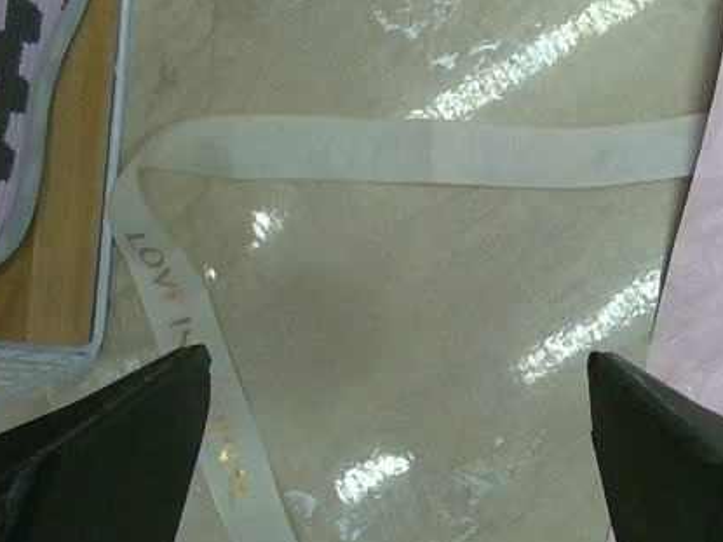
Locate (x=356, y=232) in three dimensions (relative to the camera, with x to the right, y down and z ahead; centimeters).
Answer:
(-0.2, -1.5, 27.2)

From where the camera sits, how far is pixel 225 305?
0.274 meters

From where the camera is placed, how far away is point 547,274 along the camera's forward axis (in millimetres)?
273

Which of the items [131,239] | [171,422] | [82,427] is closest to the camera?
[82,427]

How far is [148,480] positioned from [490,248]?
0.596 ft

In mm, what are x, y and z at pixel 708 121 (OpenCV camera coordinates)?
(143, -62, 264)

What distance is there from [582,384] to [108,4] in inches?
9.23

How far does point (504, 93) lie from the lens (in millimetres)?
269

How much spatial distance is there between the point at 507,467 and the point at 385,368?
0.066 meters

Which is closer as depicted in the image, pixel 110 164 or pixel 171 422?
pixel 171 422

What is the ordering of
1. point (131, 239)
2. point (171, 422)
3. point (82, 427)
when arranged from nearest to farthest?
point (82, 427)
point (171, 422)
point (131, 239)

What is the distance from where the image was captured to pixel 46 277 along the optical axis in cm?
25.9

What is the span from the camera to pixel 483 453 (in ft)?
0.911

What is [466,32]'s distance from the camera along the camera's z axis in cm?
26.7

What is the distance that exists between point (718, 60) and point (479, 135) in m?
0.107

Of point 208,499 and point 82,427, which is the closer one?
point 82,427

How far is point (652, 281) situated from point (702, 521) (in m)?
0.206

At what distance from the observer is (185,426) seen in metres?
0.138

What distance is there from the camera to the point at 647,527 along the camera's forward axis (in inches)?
4.14

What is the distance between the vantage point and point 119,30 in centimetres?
26.3

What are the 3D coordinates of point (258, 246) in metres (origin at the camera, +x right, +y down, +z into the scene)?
(-0.040, -0.010, 0.273)

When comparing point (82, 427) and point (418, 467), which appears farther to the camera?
point (418, 467)

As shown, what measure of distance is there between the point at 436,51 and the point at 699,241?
135mm
